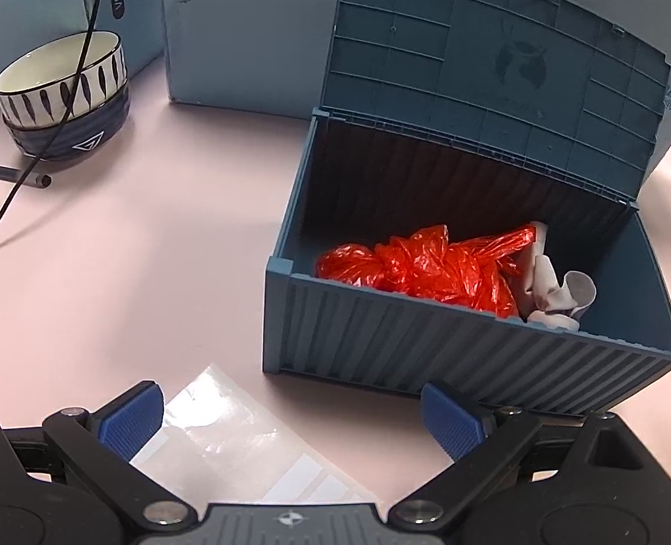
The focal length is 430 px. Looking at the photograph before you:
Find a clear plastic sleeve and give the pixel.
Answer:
[236,436]

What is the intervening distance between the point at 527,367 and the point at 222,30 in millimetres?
316

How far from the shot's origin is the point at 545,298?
0.759ft

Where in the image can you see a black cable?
[3,210]

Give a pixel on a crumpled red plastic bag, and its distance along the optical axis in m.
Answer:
[426,269], 0.193 m

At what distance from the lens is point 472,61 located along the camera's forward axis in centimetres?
20.0

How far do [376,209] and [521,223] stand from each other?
94 mm

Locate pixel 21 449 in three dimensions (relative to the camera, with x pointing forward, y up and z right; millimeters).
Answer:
(73, -41, -71)

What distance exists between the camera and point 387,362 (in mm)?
199

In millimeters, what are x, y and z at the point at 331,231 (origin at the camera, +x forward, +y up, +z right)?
(280, 26, -3)

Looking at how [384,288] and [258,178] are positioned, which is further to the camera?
[258,178]

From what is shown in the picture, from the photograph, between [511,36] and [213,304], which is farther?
[213,304]

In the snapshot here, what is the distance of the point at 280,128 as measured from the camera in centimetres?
35.5

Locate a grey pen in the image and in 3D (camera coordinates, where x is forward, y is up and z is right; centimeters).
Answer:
(0,171), at (27.7, 9.0, -28.2)

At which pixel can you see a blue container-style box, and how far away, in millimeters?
[455, 356], 187 millimeters

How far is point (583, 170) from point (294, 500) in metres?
0.243

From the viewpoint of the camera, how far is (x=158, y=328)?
0.233 meters

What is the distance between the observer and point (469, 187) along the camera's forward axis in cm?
24.0

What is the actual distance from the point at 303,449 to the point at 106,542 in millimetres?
170

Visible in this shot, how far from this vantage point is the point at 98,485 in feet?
0.198

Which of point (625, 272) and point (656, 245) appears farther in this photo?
point (656, 245)

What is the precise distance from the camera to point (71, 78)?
0.235 meters
